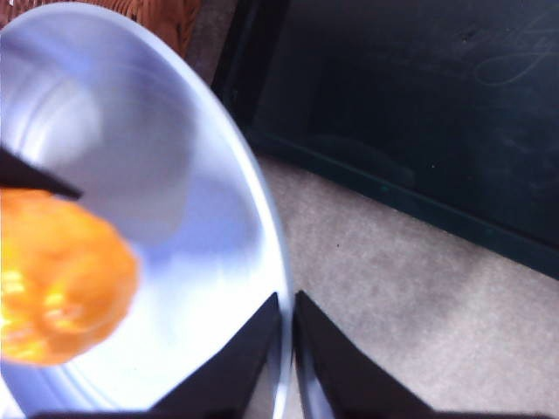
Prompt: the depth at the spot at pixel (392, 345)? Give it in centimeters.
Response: The depth is 19.5 cm.

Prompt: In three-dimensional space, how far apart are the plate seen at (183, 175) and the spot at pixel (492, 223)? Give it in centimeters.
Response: Just about 13.1 cm.

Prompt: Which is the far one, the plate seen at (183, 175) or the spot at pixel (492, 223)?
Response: The spot at pixel (492, 223) is farther.

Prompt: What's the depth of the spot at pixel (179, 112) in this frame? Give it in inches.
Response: About 5.3 in.

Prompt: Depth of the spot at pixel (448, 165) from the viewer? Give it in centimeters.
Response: Around 18.1 cm.

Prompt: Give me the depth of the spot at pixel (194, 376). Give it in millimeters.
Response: The camera is 75 mm from the spot at pixel (194, 376).

